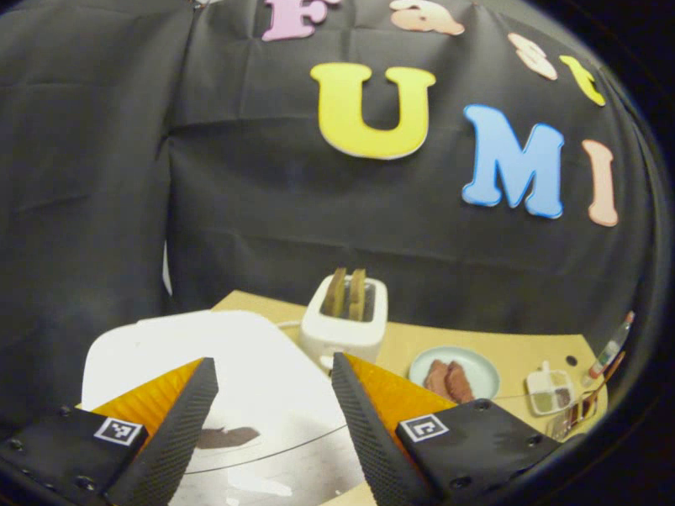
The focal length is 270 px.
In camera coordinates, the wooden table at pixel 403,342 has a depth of 692 mm.
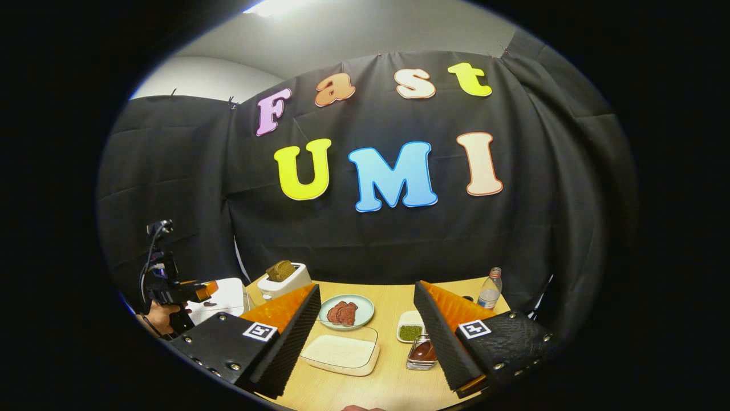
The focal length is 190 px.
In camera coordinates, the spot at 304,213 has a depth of 854 mm.
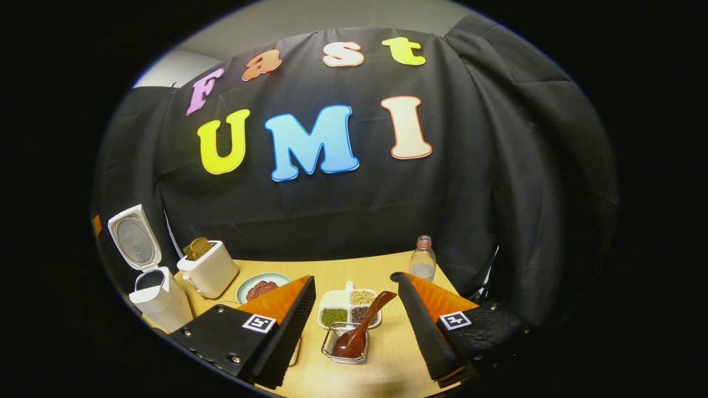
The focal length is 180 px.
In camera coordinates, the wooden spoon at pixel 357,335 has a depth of 223 mm.
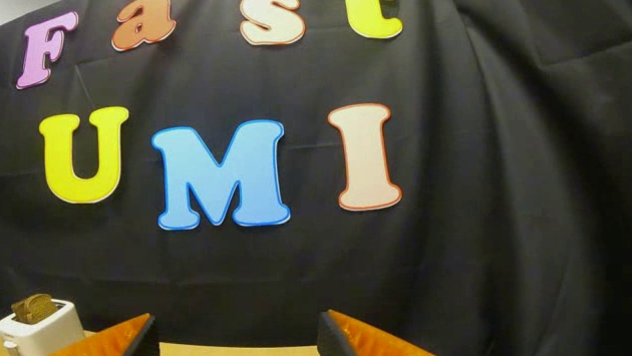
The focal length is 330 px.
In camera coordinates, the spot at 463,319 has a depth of 759 mm.
